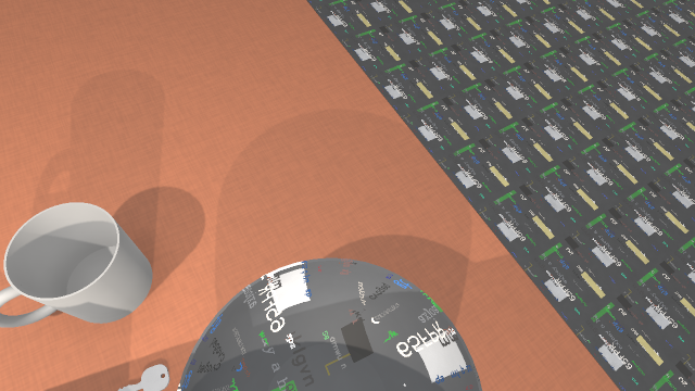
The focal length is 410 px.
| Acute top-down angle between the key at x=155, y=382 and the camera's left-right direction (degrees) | 22 |
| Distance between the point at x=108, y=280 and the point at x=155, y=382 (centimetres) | 10.9 |
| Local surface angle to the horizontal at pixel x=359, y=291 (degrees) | 66 |
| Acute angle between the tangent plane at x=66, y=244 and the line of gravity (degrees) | 1 |
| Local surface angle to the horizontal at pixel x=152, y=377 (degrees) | 0 |
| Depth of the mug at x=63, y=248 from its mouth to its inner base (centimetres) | 9.0 |
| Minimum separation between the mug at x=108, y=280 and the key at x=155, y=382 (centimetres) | 5.7 |
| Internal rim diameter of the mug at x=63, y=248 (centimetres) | 8.1 |
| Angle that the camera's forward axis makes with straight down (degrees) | 30 |
